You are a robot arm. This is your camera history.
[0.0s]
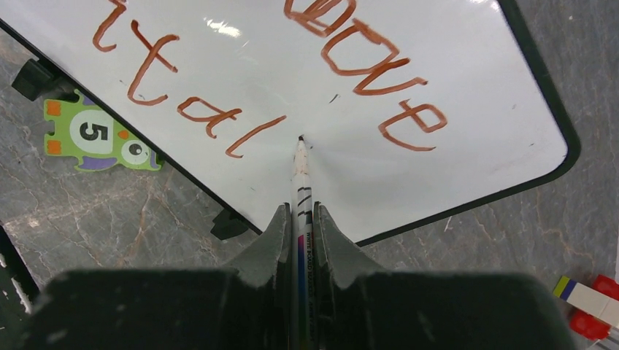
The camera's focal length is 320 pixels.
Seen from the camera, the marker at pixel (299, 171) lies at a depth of 154 mm.
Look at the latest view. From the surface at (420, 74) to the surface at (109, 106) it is 187 mm.
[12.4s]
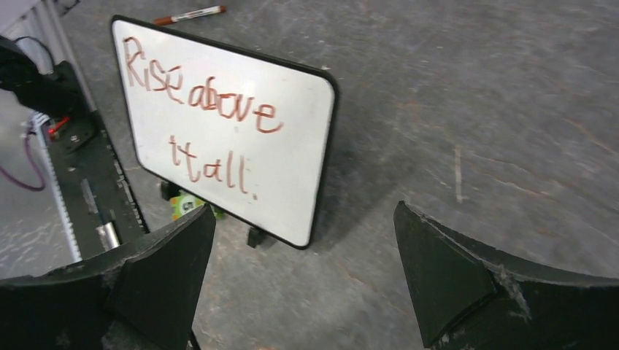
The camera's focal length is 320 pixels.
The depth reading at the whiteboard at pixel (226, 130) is 346 mm.
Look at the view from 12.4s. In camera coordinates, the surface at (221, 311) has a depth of 405 mm.
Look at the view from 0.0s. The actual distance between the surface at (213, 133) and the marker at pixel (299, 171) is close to 74 mm.
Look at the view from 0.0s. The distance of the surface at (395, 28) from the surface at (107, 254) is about 253 mm.
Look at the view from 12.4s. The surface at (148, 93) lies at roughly 384 mm from the camera.
